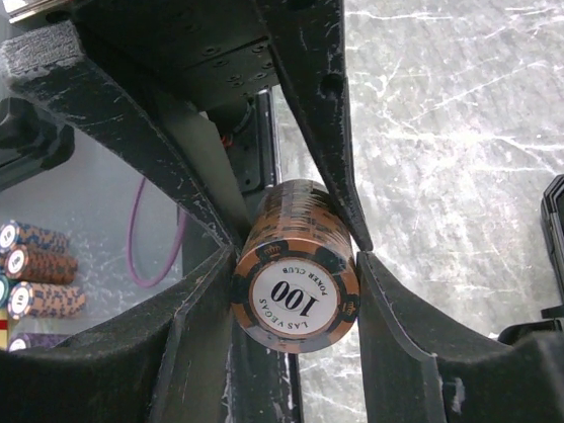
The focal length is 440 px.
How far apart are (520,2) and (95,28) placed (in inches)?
16.49

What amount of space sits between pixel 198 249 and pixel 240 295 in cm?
35.7

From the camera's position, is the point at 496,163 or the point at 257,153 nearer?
the point at 496,163

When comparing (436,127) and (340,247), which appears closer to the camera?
(340,247)

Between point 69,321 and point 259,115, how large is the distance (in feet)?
1.090

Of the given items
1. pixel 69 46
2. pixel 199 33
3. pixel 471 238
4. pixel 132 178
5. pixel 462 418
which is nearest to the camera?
pixel 462 418

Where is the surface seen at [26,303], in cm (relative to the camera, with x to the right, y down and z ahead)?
(-27.7, 10.0, 49.8)

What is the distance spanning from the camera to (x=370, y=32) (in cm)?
46.1

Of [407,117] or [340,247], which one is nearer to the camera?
[340,247]

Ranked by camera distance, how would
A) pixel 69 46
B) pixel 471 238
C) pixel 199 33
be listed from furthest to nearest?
pixel 471 238 → pixel 199 33 → pixel 69 46

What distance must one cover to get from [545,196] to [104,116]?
0.293m

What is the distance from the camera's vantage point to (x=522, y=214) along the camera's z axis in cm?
34.7

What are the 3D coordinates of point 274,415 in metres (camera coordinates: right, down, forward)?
(-0.006, 0.185, 0.401)

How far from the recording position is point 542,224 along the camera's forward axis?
13.32 inches

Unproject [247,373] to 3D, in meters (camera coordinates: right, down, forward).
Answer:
(-0.032, 0.155, 0.423)

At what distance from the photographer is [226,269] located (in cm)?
13.0

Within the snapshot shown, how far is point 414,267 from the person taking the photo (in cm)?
37.7

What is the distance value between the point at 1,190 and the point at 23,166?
0.076 m

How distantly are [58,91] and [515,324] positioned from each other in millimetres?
344

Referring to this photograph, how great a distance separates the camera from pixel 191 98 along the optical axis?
0.162 m

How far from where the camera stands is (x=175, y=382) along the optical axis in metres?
0.083

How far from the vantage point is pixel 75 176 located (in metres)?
0.613

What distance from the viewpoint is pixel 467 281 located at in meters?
0.354
